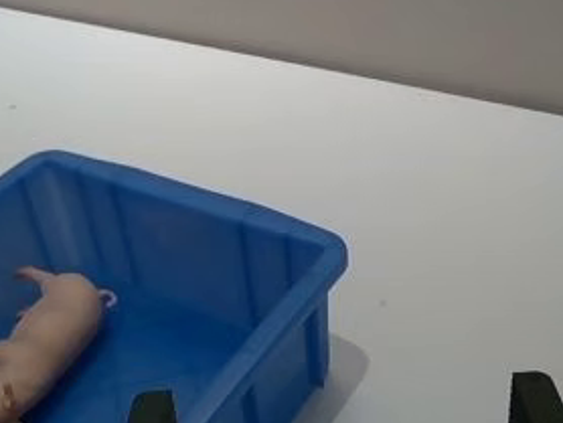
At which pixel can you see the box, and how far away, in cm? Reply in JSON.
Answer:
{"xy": [284, 251], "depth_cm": 35.2}

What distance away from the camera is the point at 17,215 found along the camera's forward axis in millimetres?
400

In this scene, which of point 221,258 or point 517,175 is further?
point 517,175

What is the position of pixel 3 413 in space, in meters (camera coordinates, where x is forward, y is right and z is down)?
(0.341, -0.117, 0.085)

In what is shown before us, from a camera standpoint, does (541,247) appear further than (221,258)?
Yes

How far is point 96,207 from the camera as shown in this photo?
1.330ft

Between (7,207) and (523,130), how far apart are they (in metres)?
0.331

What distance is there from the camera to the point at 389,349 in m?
0.383

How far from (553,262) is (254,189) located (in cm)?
18.4

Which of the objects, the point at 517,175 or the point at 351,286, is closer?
the point at 351,286

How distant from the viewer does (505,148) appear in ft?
1.687

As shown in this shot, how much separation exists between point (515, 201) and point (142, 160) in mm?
240

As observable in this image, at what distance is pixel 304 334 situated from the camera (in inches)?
13.32

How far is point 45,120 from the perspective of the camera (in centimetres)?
58.3

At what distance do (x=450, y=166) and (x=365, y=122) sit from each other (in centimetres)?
7.8

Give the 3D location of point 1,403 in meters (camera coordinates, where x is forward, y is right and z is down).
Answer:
(0.340, -0.117, 0.081)

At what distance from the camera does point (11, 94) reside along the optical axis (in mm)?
618

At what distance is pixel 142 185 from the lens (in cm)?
38.2
